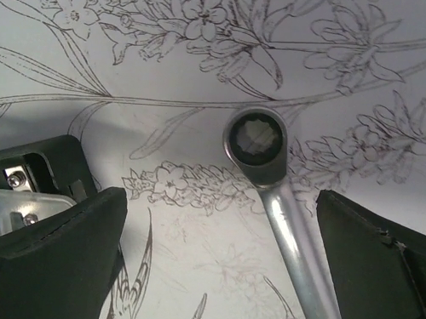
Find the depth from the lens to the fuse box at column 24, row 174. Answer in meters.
0.151
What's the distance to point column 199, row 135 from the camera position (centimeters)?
17.2
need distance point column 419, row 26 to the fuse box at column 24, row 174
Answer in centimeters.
19.3
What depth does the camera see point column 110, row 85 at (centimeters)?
16.8
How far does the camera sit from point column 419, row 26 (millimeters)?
151
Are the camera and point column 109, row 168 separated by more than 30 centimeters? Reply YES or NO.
NO
